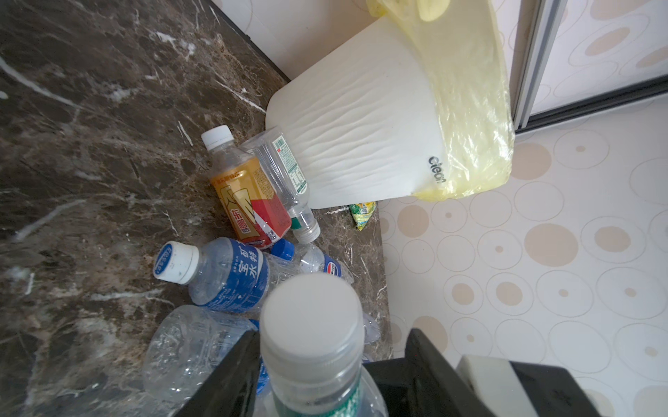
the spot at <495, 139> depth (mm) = 235
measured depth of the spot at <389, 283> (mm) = 803
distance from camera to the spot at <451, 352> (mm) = 676
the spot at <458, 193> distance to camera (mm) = 301
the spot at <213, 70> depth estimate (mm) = 304
